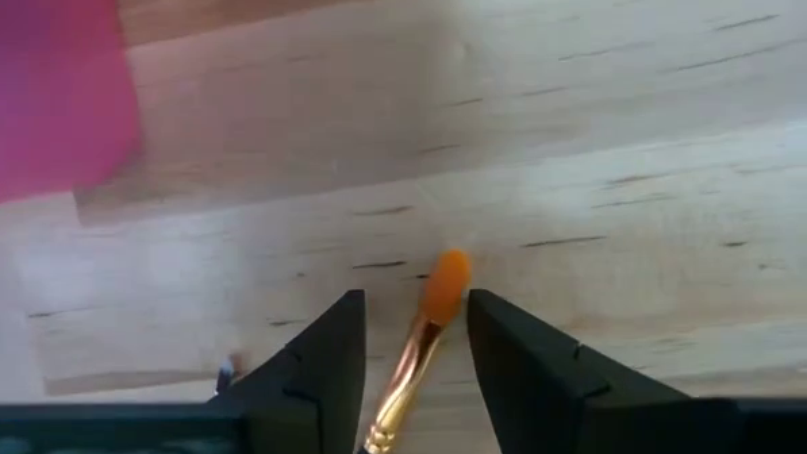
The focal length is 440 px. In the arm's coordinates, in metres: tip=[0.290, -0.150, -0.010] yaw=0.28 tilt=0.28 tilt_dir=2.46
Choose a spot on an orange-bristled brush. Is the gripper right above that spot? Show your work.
Orange-bristled brush: at (448, 281)
Spot straight below the gripper: (426, 302)
Error right in the image ≈ 0.006 m
Error up in the image ≈ 0.006 m
Image right, in the arm's axes = (cos(yaw), sin(yaw)) = (cos(0.28), sin(0.28)) = (0.961, 0.276)
Image up, in the arm's axes = (-sin(yaw), cos(yaw)) = (-0.276, 0.961)
Move = error right × image right + error up × image up = 0.006 × (0.961, 0.276) + 0.006 × (-0.276, 0.961) = (0.004, 0.007) m
Goal = tip + move = (0.290, -0.150) + (0.004, 0.007) = (0.294, -0.143) m
Length of the move = √(0.004² + 0.007²) = 0.008 m
Lined up (within 0.02 m)? 0.008 < 0.02, so yes
